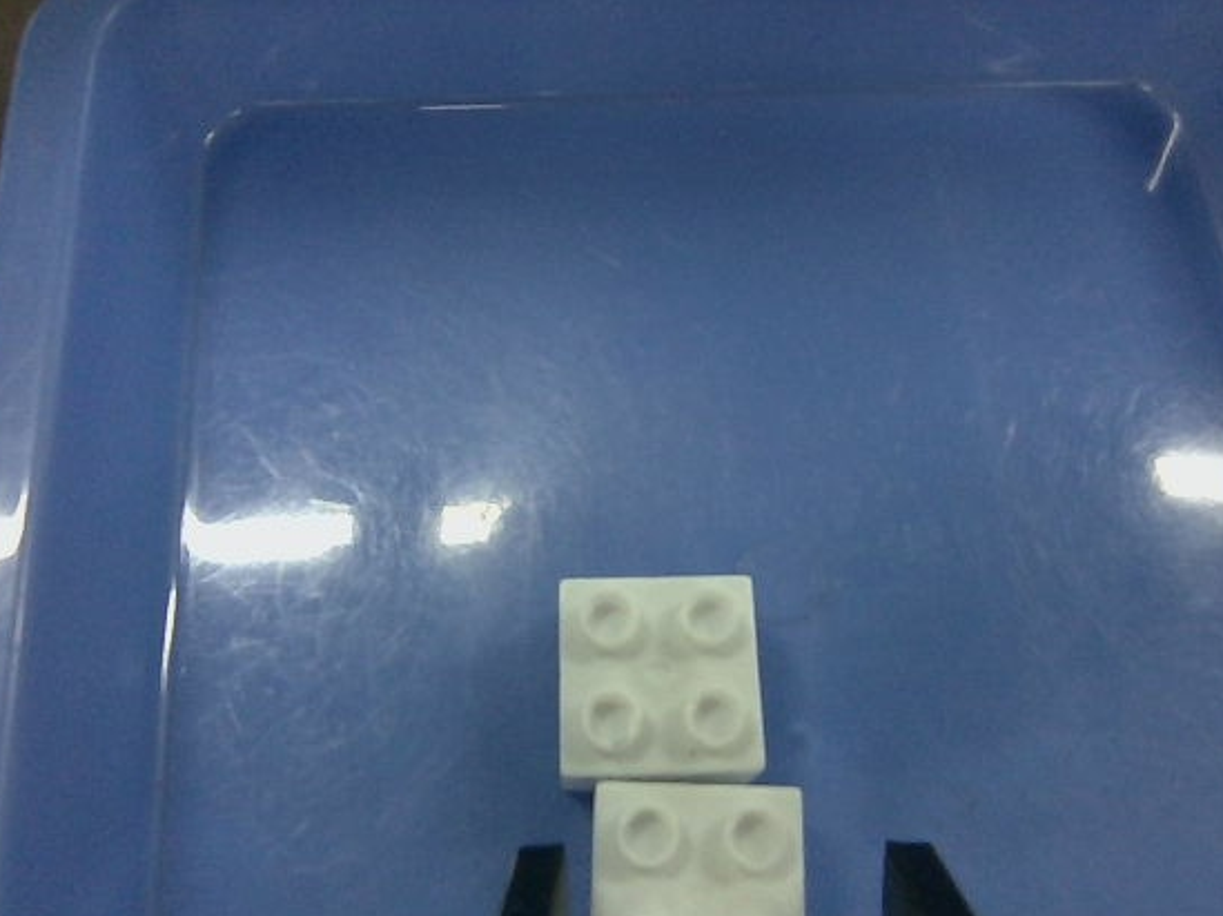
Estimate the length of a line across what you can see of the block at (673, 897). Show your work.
Physical size: about 3.1 cm
Opposite edges: (592, 896), (802, 899)
Apparent size = sqrt((802 - 592)^2 + (899 - 896)^2) = 210 px
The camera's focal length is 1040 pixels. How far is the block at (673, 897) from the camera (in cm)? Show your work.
Depth = focal length * physical size / apparent size = 1040 * 3.1 / 210 = 15.4 cm
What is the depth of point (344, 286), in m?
0.208
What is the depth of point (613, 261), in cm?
21.4
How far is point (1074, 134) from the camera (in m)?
0.233
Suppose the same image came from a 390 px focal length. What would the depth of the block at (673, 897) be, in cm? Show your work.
Depth = focal length * physical size / apparent size = 390 * 3.1 / 210 = 5.8 cm
